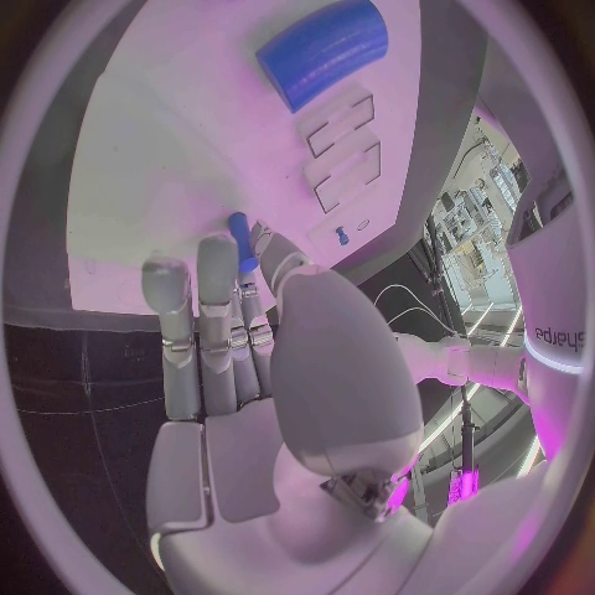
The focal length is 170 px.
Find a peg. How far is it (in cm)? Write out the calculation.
Position in the image: (242, 239)
Endpoints: (235, 214), (250, 271)
Apparent size = sqrt((250 - 235)^2 + (271 - 214)^2) = 59 px
True size ≈ 4.3 cm
Distance = focal length * true size / apparent size = 170 * 4.3 / 59 = 12.4 cm
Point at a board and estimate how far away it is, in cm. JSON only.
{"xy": [174, 163], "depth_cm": 7.9}
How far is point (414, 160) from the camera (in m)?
0.161
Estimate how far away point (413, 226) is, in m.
0.372
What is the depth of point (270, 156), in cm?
10.9
